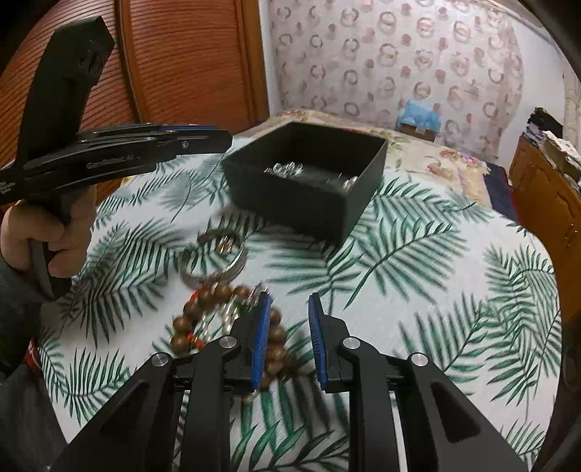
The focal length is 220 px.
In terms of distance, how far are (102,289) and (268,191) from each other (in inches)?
8.13

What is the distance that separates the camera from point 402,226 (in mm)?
197

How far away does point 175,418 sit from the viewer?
51 millimetres

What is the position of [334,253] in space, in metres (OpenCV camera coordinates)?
(0.037, 0.008, 0.183)

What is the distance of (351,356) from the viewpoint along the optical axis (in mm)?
71

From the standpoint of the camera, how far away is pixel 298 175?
10.42 inches

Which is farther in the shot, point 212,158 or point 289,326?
point 212,158

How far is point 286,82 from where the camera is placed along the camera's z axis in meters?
1.830

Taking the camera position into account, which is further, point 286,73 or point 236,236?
point 286,73

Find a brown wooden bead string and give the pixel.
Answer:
[203, 308]

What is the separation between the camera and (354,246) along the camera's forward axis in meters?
0.187

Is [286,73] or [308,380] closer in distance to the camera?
[308,380]

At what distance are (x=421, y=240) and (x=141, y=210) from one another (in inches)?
13.49

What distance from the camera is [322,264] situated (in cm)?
17.8

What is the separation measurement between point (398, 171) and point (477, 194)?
80.6 cm

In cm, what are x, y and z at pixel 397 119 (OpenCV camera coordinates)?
(95.5, -110.7, 158.6)

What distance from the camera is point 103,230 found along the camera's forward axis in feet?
0.804

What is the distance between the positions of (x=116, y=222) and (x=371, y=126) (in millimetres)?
1360

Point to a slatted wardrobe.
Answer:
[189, 61]
